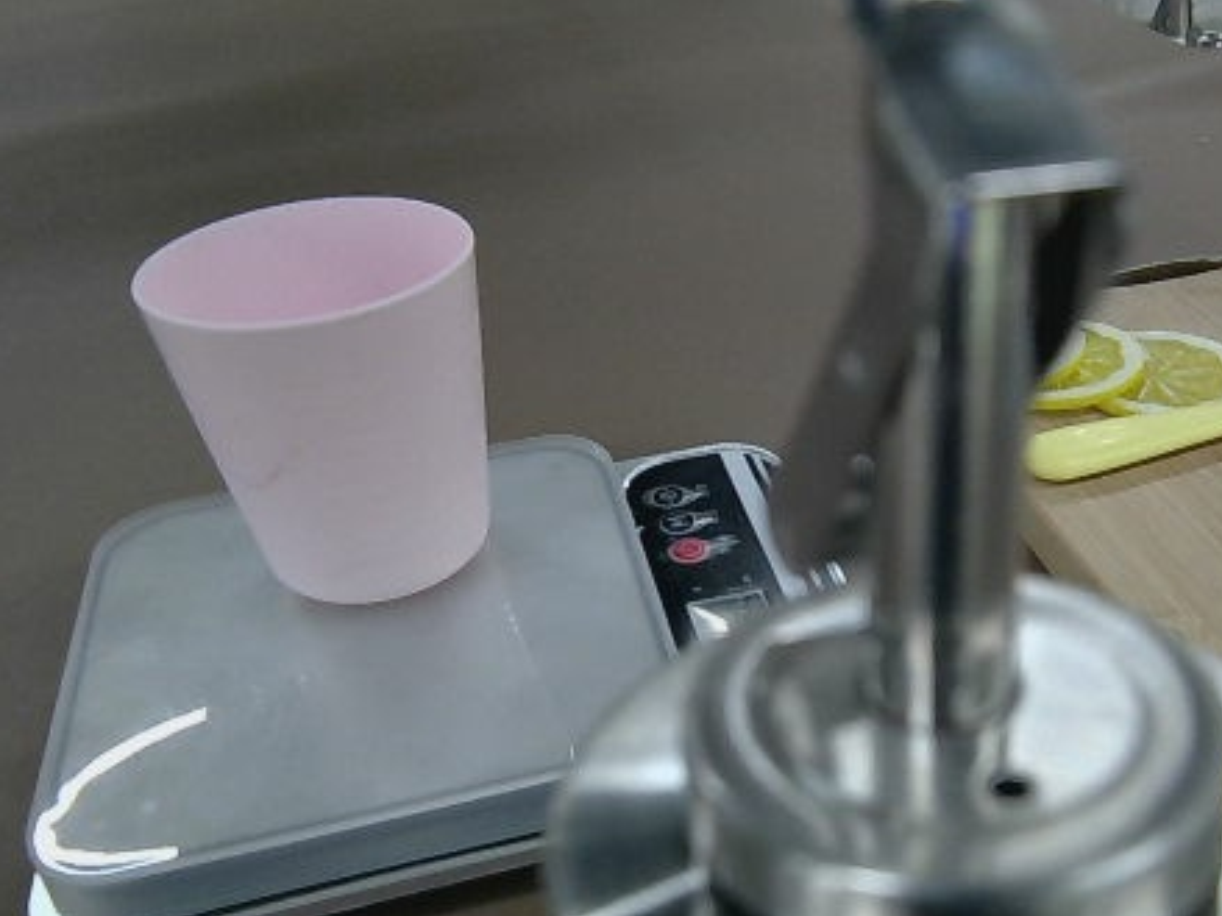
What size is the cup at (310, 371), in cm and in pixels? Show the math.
Real span ~ 10.2 cm
Edge pixels: (296, 200), (330, 600)
Span in the image = sqrt((330 - 296)**2 + (600 - 200)**2) = 401 px
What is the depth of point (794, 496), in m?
0.132
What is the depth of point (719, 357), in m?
0.501
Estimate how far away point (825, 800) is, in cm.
11.5
